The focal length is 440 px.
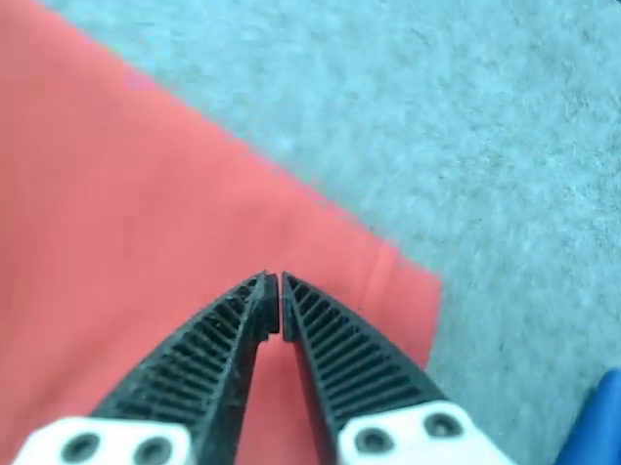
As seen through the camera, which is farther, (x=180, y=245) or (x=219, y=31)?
(x=219, y=31)

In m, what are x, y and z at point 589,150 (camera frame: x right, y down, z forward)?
(0.145, -0.043, 0.234)

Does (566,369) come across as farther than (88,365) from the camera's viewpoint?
Yes

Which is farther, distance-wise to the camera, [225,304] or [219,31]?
[219,31]

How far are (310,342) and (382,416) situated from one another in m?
0.030

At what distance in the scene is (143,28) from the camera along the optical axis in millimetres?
186

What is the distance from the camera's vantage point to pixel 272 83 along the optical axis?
0.196 metres

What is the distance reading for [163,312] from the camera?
167mm

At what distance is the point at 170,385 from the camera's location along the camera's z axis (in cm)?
8.7

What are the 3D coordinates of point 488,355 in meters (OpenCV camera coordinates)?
(0.078, 0.054, 0.197)

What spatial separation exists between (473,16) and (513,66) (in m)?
0.034

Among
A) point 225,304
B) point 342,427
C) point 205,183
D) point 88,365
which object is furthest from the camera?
point 205,183

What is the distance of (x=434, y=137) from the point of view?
0.212 meters

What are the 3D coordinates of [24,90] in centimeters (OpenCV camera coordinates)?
(-11.0, -5.5, 16.9)

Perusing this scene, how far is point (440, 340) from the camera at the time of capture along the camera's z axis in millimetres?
193

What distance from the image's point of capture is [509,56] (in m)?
0.232

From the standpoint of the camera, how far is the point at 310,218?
0.618ft

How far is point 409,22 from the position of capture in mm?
220

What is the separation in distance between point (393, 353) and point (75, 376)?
0.118m

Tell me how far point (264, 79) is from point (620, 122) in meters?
0.196

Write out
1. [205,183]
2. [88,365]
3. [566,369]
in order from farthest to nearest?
[566,369]
[205,183]
[88,365]

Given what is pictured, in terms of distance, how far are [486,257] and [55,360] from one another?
0.181 m

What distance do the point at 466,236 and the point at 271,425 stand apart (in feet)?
0.387
